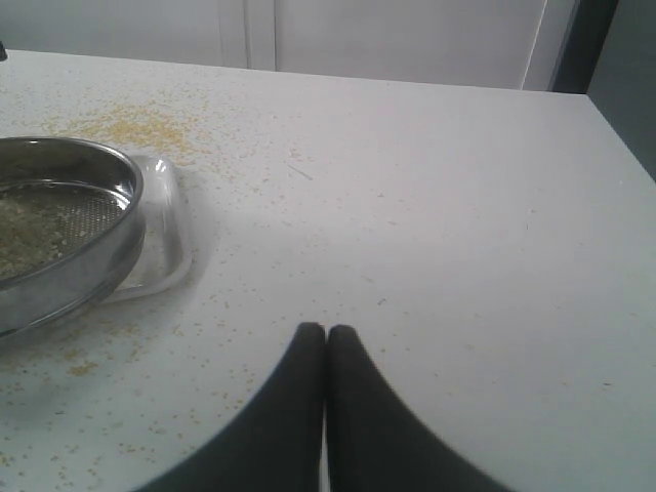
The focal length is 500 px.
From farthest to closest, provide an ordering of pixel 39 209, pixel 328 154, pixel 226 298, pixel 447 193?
pixel 328 154, pixel 447 193, pixel 39 209, pixel 226 298

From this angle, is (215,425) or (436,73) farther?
(436,73)

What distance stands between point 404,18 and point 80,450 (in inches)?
35.85

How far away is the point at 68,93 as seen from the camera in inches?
24.46

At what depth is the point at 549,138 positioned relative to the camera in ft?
1.863

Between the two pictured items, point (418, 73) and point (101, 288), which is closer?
point (101, 288)

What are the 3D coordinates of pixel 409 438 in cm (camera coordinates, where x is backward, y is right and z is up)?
(-7.2, 1.2, -3.0)

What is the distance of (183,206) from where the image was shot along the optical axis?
0.441 meters

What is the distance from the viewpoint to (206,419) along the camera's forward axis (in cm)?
28.2

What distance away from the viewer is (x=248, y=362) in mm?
313

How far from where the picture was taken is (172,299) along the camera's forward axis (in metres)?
0.354

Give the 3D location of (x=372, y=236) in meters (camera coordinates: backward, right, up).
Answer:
(-0.417, 0.038, -0.010)

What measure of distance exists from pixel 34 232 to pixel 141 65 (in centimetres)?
39.1

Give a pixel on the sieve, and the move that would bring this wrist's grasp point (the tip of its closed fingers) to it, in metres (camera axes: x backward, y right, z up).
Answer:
(104, 236), offset (-0.192, -0.136, 0.025)

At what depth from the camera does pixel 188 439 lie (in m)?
0.273

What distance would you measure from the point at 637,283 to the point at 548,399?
0.472ft

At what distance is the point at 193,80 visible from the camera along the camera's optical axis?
670mm

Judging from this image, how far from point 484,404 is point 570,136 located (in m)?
0.388
